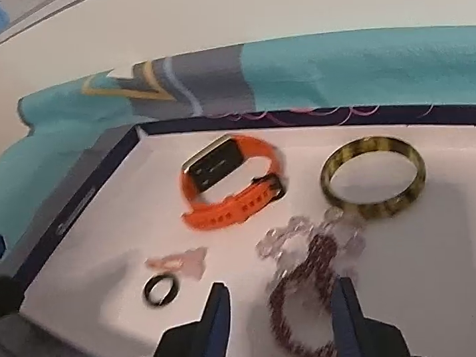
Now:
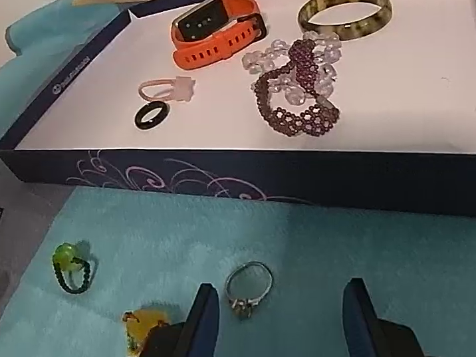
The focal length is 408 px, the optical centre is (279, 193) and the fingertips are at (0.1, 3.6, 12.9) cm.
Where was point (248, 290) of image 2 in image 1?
out of view
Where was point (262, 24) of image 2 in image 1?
[280, 183]
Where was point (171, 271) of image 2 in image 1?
out of view
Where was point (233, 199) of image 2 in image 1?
out of view
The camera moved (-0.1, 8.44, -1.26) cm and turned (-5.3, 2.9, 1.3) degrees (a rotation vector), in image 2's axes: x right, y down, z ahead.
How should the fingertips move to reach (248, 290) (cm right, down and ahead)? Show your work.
Same point in image 1: out of view, so can't triangulate
Depth by eye ~ 14.5 cm
Right of the camera = (x - centre x) * depth / focal length = (248 - 279) * 14.5 / 408 = -1.1 cm
Down from the camera = (y - centre y) * depth / focal length = (290 - 193) * 14.5 / 408 = 3.4 cm
From the fingertips = (right, down, depth) - fingertips = (-1.1, 3.4, 14.5) - (0.1, 3.6, 12.9) = (-1.2, -0.2, 1.6) cm
Between the fingers? no
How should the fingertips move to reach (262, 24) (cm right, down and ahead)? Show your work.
Same point in image 1: (280, 183)
Lens distortion: too large to triangulate
Depth by eye ~ 25.5 cm
Right of the camera ~ -1.1 cm
Down from the camera ~ -11.3 cm
From the fingertips = (right, down, depth) - fingertips = (-1.1, -11.3, 25.5) - (0.1, 3.6, 12.9) = (-1.2, -14.9, 12.6) cm
Between the fingers? no
